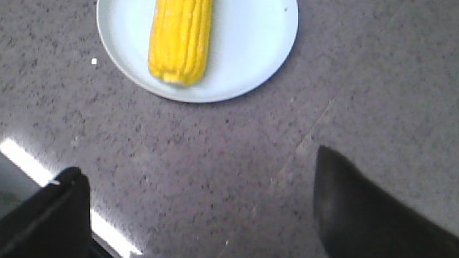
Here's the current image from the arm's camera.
How much further along its pointing direction must the tool tip go to reach the level of the plate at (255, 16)?
Roughly 0.289 meters
Quick sanity check: is the corn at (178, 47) closer than 0.43 meters to the end effector tips? Reply YES or NO.
YES
Relative to the gripper, is the plate on the left? Reply YES or NO.
NO
